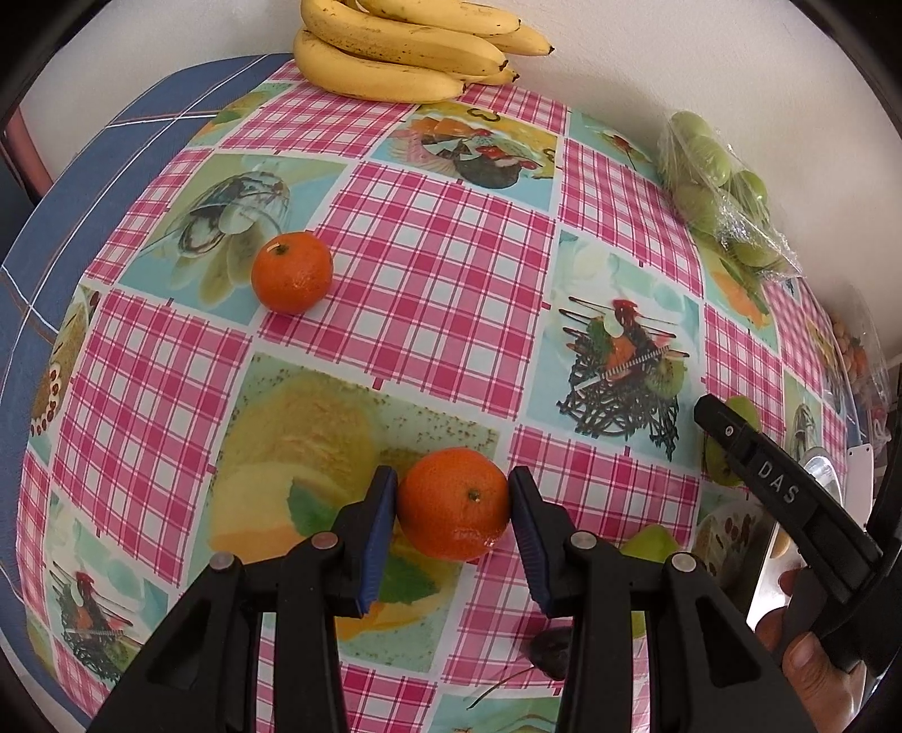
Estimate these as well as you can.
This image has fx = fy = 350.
[request] If the green fruit at (653,543) were knocked directly away from the small orange at (452,497), would it slide toward the right or left edge of the picture?
[reply] right
[request] If I'm facing the camera, should I look to my left or right of the small orange at (452,497) to find the green fruit at (653,543)?
[reply] left
